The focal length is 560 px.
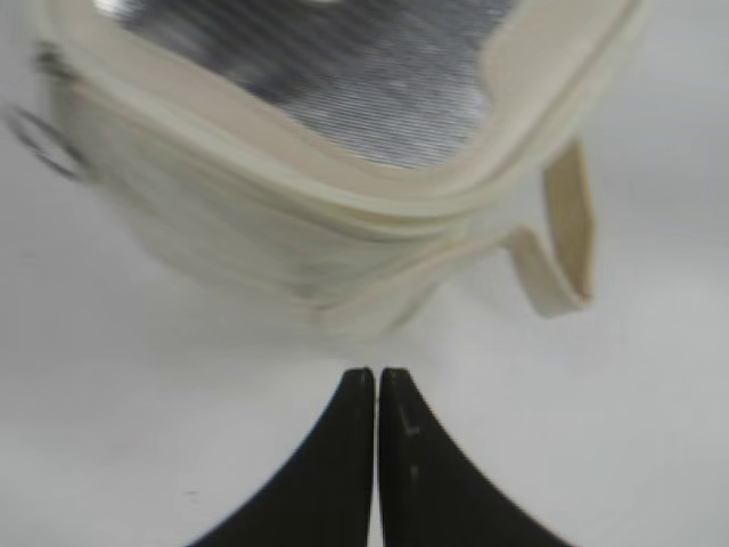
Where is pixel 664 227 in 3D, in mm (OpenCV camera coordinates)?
(152, -14, 287)

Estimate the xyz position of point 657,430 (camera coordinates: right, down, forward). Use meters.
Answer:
(0.126, 0.075, 0.243)

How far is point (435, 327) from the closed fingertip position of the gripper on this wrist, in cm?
13.9

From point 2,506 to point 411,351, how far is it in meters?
0.17

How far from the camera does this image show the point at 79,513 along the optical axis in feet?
0.69

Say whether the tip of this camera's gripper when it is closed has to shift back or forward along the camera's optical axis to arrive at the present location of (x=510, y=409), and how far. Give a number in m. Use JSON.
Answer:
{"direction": "forward", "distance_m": 0.121}

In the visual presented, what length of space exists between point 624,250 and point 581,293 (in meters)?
0.03

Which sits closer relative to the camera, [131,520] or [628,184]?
[131,520]

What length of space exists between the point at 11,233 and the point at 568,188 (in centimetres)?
27.1

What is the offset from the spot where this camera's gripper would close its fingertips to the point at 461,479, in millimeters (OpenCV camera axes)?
(11, -5, -43)

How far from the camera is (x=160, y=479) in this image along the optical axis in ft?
0.72

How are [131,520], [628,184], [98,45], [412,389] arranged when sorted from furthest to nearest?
[628,184] > [131,520] > [98,45] > [412,389]

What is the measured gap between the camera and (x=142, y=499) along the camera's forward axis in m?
0.21

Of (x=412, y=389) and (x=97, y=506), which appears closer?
(x=412, y=389)

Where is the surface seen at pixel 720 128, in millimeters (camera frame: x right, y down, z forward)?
(199, -71, 316)

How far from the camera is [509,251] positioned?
275mm

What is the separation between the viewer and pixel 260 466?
22.4 cm

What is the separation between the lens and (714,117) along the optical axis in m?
0.32

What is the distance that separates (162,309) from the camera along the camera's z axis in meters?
0.25

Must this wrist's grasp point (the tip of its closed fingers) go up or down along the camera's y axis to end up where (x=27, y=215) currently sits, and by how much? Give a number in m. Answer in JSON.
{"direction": "up", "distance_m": 0.053}

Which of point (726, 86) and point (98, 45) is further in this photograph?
point (726, 86)

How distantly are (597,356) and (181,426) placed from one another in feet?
0.60

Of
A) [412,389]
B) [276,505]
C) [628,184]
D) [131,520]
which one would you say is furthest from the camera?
[628,184]

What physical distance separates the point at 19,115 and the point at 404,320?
0.21m

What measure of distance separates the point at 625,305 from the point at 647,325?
0.041 feet

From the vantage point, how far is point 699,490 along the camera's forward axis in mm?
235

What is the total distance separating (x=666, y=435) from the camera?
243 mm
